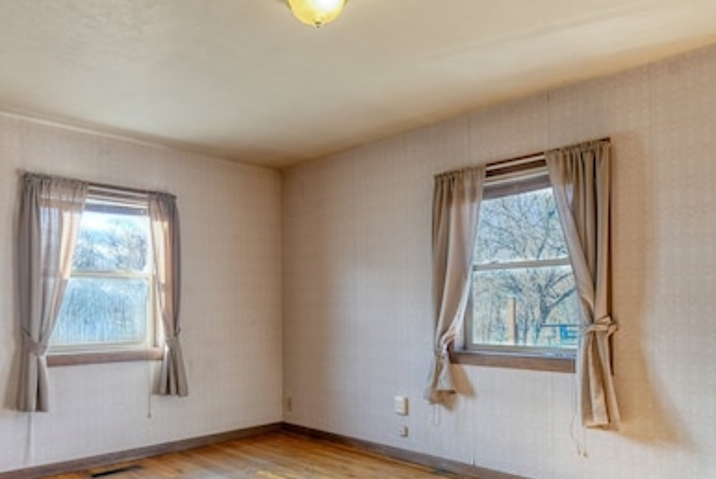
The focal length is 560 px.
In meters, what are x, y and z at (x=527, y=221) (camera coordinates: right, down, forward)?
(1.14, -0.11, 4.02)

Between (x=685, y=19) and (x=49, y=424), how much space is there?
4.64 meters

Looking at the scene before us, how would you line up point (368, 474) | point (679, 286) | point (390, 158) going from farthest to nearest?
1. point (390, 158)
2. point (368, 474)
3. point (679, 286)

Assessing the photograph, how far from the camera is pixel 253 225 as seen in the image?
17.9ft

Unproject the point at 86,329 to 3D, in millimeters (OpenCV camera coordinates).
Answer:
(-2140, 705, 4208)

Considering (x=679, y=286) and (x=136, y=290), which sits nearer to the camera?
(x=679, y=286)

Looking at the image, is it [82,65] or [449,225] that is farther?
[449,225]

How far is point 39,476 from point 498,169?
3.94 meters

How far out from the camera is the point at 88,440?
4067 millimetres

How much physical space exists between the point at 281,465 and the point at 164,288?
5.71ft

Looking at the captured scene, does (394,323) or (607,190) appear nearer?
(607,190)

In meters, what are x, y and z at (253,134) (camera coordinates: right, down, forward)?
(-0.86, -0.83, 4.58)

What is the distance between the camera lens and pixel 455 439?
13.6 ft

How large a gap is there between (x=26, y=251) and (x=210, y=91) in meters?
1.74

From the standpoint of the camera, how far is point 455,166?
4.36m

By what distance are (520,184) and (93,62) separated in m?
2.80

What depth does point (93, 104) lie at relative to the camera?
3.78 metres

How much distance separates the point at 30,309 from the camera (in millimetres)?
3788

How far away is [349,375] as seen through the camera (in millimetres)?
4917

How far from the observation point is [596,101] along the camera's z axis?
12.3 feet

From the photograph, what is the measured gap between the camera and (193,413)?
477 cm

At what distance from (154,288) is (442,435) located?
8.56ft

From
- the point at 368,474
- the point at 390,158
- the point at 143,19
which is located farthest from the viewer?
the point at 390,158
